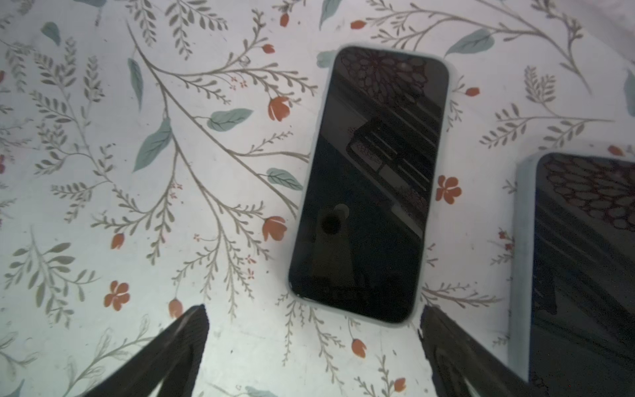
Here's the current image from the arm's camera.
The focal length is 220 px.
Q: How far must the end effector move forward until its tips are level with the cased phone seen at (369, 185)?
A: 2 in.
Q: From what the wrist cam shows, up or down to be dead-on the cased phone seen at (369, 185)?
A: Up.
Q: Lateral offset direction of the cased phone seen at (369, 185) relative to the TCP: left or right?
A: Right.
